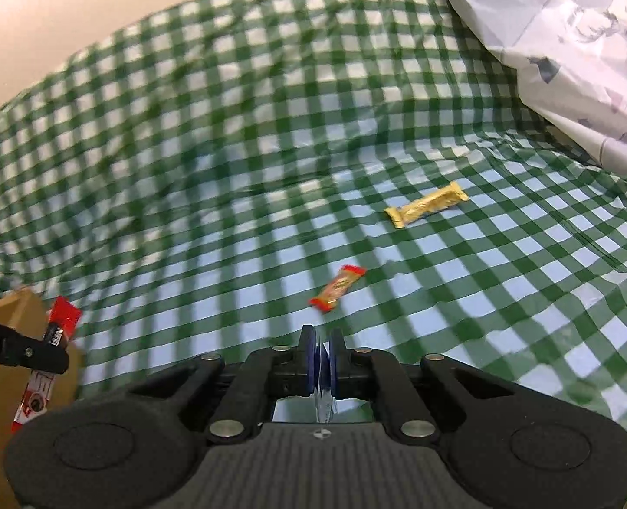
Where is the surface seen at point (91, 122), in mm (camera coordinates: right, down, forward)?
(-420, -250, 470)

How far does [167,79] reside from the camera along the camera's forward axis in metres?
0.47

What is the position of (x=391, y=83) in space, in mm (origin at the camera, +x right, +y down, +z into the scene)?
(144, -322, 535)

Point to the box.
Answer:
(1, 384)

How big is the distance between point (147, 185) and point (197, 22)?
1.033 feet

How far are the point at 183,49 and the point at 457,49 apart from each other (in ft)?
1.79

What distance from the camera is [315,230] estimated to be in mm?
468

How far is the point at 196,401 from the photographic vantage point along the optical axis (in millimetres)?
68

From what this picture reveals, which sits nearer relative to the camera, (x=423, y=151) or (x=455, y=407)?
(x=455, y=407)

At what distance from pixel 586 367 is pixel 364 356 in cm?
25.7

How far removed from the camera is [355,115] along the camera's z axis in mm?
546

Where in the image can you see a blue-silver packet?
[323, 395]

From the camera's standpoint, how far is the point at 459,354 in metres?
0.26

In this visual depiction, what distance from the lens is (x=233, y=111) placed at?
509 mm

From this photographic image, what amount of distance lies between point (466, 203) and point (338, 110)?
0.28 metres

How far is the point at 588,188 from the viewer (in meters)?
0.40

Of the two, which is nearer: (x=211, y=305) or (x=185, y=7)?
(x=211, y=305)

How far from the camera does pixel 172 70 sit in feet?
1.54

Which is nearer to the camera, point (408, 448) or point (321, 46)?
point (408, 448)
